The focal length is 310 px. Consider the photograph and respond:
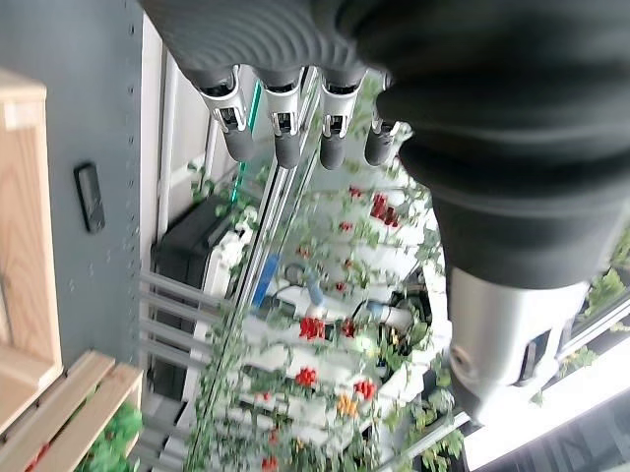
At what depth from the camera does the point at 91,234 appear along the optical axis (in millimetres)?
621

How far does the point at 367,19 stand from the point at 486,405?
11.6cm

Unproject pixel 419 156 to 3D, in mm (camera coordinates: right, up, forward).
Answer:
(23, 23, 72)

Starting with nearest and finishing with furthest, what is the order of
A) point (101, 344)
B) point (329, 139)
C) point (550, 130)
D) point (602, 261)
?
point (550, 130) < point (602, 261) < point (329, 139) < point (101, 344)

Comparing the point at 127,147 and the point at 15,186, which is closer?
the point at 15,186

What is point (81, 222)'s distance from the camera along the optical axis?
0.578m

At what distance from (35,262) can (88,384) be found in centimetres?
52.9

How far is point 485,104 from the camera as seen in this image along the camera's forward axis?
2.07 inches

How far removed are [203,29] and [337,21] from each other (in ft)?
0.114

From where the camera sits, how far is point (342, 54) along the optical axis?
0.080 meters

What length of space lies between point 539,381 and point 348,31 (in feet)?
0.362

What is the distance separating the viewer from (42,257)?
1.136 feet

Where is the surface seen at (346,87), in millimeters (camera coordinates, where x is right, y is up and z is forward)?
(10, 68, 126)

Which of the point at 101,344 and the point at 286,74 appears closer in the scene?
the point at 286,74

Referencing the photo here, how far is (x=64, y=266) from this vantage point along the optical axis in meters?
0.584

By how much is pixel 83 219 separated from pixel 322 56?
0.671 m

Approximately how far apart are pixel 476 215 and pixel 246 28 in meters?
0.071

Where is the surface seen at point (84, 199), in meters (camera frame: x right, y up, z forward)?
(-0.422, 0.097, 0.549)

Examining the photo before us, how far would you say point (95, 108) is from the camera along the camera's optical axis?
506 millimetres

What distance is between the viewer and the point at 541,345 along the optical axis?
3.36 inches

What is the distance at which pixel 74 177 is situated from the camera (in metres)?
0.520

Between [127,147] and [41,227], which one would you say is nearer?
[41,227]

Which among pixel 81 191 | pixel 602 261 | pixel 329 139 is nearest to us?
pixel 602 261
